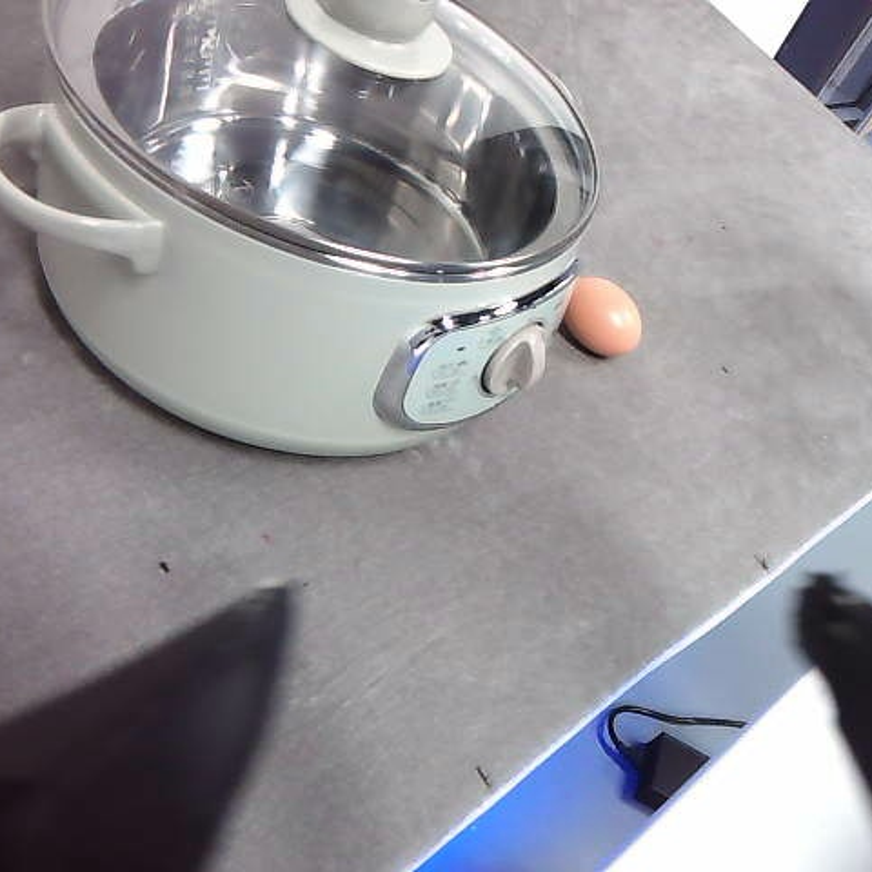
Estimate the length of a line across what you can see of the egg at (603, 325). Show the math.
Physical size: about 4.8 cm
Endpoints: (594, 353), (617, 284)
Size in the image = sqrt((617 - 594)^2 + (353 - 284)^2) = 73 px
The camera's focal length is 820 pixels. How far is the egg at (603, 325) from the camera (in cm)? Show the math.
Distance = focal length * physical size / size in the image = 820 * 4.8 / 73 = 53.9 cm
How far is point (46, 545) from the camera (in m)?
0.329
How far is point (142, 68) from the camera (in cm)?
35.3
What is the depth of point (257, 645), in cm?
11.6
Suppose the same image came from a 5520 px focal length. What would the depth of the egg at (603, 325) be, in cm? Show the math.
Distance = focal length * physical size / size in the image = 5520 * 4.8 / 73 = 363.0 cm
